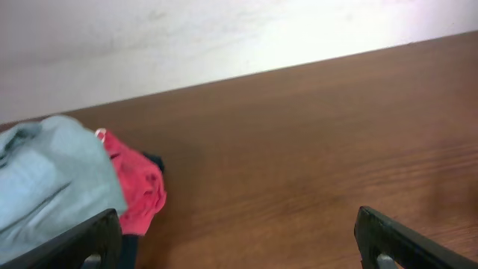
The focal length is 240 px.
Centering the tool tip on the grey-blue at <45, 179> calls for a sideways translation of 14 cm to the left.
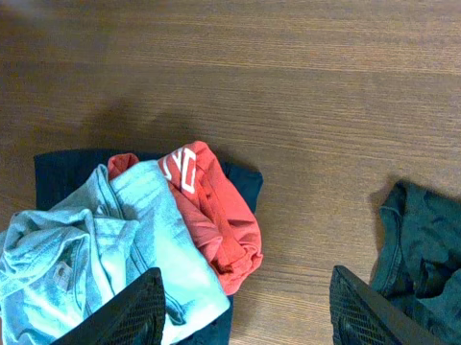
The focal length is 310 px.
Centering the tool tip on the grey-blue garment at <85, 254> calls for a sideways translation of 14 cm to the left.
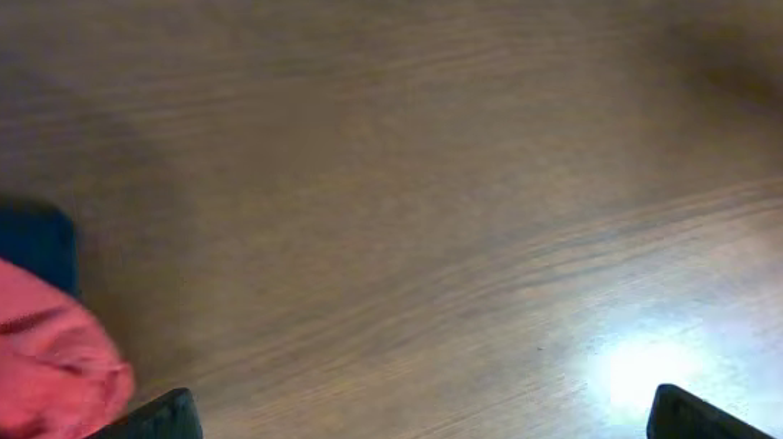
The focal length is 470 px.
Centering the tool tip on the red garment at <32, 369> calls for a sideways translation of 18 cm to the left.
